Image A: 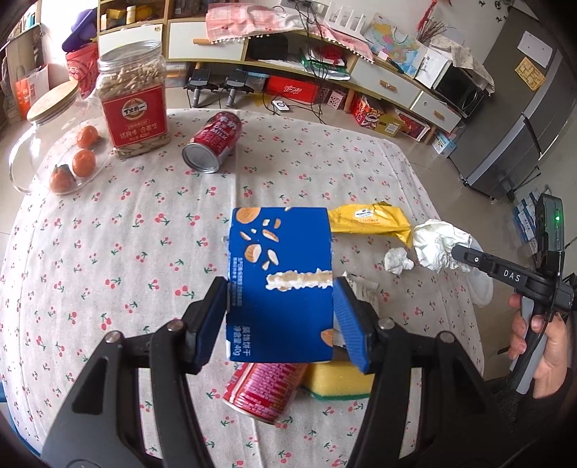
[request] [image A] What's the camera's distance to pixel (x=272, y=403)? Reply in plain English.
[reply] The distance from the camera to pixel (x=272, y=403) is 117 mm.
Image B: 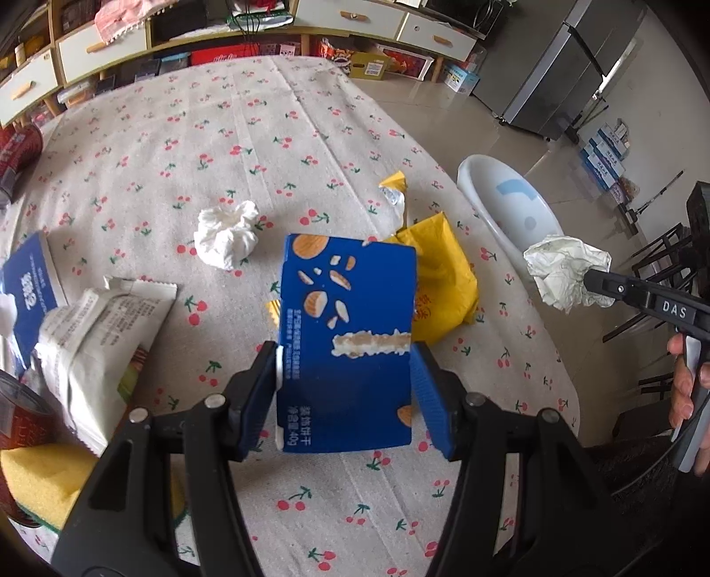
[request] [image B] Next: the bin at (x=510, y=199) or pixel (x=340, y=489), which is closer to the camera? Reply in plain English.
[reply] Between pixel (x=340, y=489) and the bin at (x=510, y=199), the nearer to the camera turns out to be pixel (x=340, y=489).
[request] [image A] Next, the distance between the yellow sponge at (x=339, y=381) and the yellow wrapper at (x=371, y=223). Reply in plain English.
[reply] Measured point to point, the yellow sponge at (x=339, y=381) and the yellow wrapper at (x=371, y=223) are 170 mm apart.
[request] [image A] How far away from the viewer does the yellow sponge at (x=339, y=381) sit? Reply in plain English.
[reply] The estimated depth of the yellow sponge at (x=339, y=381) from the camera is 131 mm.
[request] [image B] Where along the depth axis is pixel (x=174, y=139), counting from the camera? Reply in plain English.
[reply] The camera is separated from pixel (x=174, y=139) by 177 mm.
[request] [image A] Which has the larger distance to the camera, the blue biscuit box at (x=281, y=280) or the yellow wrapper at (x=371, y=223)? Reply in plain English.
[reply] Of the pair the blue biscuit box at (x=281, y=280) and the yellow wrapper at (x=371, y=223), the one farther out is the yellow wrapper.
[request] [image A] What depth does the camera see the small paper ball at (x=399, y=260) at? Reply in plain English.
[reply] The picture puts the small paper ball at (x=399, y=260) at a depth of 259 mm.
